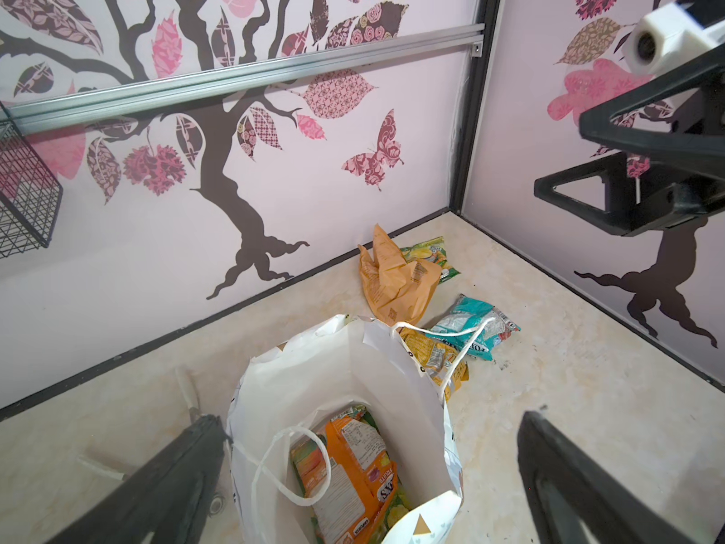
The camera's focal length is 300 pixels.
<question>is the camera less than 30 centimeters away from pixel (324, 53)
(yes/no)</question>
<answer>No</answer>
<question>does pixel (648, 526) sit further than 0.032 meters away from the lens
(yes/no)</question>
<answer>Yes</answer>
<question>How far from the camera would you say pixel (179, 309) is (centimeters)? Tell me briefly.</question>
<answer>The z-distance from the camera to pixel (179, 309) is 66.4 centimeters.</answer>
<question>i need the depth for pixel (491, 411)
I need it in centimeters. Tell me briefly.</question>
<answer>From the viewpoint of this photo, pixel (491, 411) is 50.6 centimeters away.</answer>
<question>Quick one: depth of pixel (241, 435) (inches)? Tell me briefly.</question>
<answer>The depth of pixel (241, 435) is 10.8 inches.</answer>
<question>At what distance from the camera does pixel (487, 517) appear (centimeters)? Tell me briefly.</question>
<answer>Pixel (487, 517) sits 41.3 centimeters from the camera.</answer>
